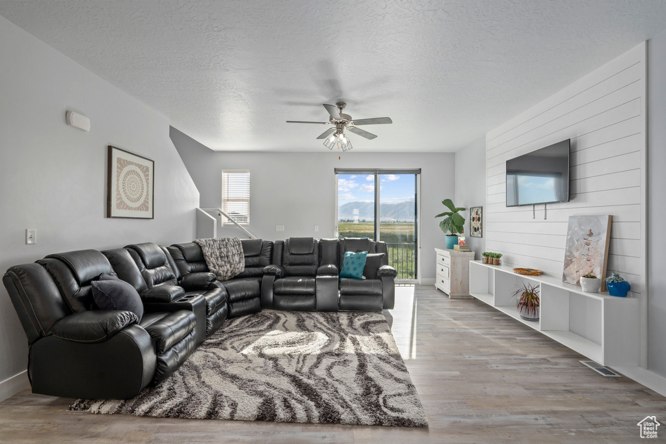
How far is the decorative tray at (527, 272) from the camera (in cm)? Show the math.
Edge pixels: (513, 270), (542, 273)
Physical span ~ 34.0 cm
Apparent span = sqrt((542 - 513)**2 + (273 - 270)**2) = 29 px
Focal length ~ 320 px
Depth = focal length * physical span / apparent span = 320 * 34.0 / 29 = 375.2 cm
